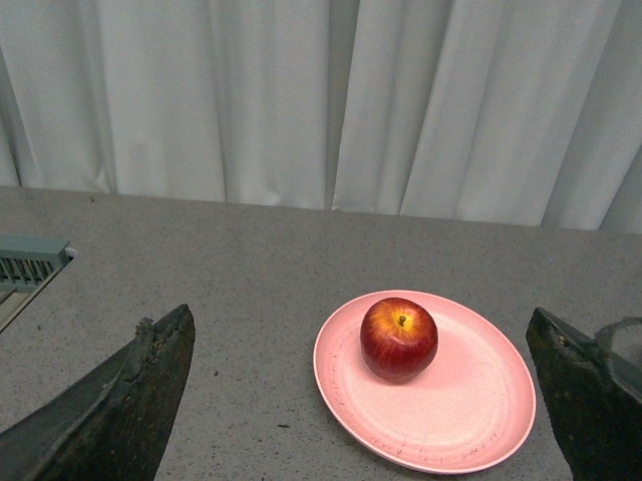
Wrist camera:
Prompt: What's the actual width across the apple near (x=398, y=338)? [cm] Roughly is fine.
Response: 8 centimetres

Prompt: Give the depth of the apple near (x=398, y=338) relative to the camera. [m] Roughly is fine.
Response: 0.39 metres

